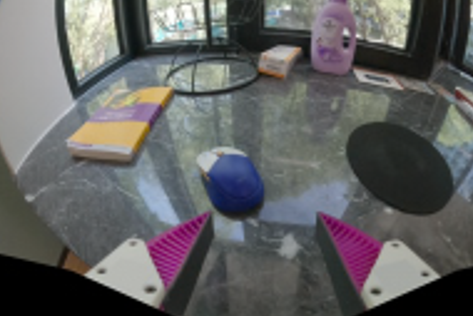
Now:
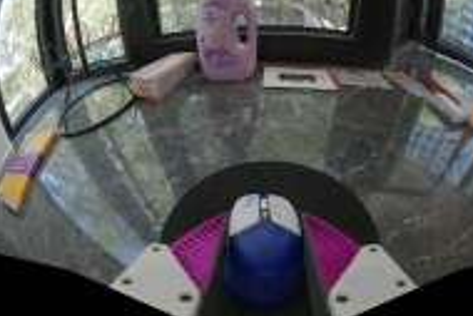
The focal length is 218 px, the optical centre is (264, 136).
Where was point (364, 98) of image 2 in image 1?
[420, 98]
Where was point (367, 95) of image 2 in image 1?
[421, 97]
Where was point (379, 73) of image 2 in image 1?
[425, 83]
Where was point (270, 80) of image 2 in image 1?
[361, 77]
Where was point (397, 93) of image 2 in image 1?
[438, 97]
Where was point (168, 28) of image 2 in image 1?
[267, 23]
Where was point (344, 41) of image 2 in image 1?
[403, 56]
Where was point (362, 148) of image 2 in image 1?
[427, 124]
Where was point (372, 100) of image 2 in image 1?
[425, 100]
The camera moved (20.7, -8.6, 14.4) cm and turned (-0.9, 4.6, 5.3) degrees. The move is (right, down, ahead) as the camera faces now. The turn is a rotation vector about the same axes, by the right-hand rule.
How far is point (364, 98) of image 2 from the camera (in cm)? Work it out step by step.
Same point in image 1: (420, 98)
Lens distortion: too large to triangulate
Estimated depth: about 40.5 cm
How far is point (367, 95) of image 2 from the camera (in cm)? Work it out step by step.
Same point in image 1: (421, 97)
Lens distortion: too large to triangulate
Estimated depth: about 41.3 cm
